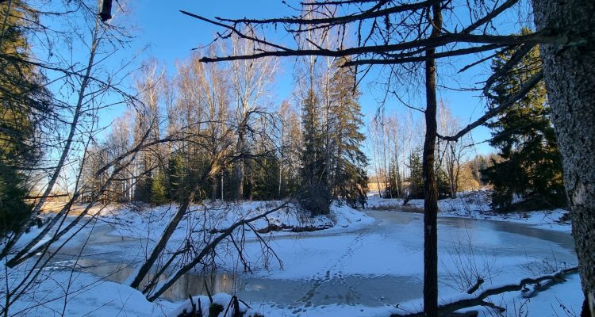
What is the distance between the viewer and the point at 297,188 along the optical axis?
12.1 metres

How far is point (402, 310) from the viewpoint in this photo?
422 cm

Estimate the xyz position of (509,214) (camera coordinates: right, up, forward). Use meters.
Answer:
(13.73, -3.62, 22.09)

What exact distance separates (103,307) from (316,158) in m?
17.9

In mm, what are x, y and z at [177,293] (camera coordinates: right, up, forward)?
(-2700, -3038, 7672)

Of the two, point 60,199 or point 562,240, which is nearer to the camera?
point 60,199

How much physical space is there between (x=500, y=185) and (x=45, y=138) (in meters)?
24.7

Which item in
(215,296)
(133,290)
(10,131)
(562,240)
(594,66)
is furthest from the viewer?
(562,240)

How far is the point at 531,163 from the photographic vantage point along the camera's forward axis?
67.4ft

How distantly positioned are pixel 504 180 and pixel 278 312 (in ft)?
66.5

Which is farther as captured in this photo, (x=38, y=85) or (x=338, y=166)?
(x=338, y=166)

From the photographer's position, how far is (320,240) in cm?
1465

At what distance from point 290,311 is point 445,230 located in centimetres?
1222

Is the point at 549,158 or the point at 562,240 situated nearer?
the point at 562,240

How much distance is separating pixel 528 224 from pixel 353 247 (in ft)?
38.3

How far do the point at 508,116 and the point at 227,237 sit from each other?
545 cm

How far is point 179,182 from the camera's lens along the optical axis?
7535mm

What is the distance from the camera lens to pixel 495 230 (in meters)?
16.1

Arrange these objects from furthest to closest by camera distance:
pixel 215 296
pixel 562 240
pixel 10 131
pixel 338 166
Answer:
pixel 338 166
pixel 562 240
pixel 215 296
pixel 10 131

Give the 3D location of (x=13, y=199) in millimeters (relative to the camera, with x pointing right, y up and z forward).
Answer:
(-2323, -335, 2797)

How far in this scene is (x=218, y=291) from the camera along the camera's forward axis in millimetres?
7738

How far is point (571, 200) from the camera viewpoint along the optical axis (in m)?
1.11

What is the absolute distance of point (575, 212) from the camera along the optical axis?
3.59ft
